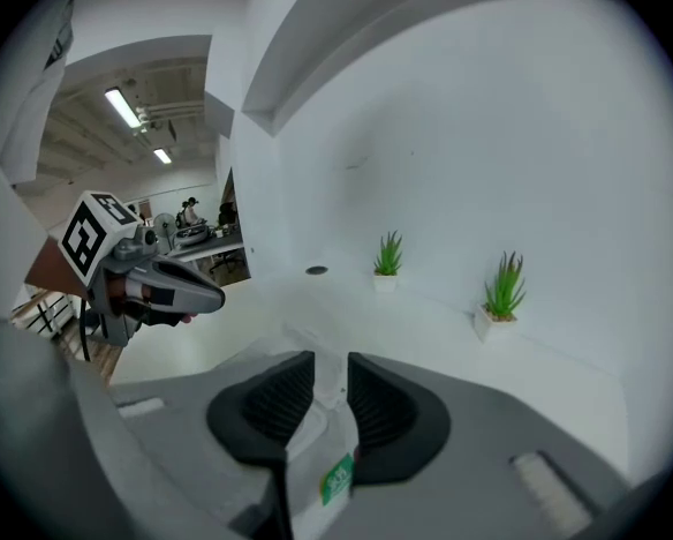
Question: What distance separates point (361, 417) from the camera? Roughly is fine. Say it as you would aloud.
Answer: nine centimetres

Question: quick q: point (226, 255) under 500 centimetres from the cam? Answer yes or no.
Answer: yes

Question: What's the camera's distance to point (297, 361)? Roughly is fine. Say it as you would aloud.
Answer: nine centimetres

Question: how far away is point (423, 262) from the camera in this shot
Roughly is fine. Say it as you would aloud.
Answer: thirty-three centimetres

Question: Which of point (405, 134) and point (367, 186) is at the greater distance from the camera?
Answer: point (367, 186)

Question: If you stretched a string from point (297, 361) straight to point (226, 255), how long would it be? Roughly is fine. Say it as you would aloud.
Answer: three hundred fifty-three centimetres

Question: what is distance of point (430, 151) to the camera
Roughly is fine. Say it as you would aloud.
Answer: twenty-five centimetres

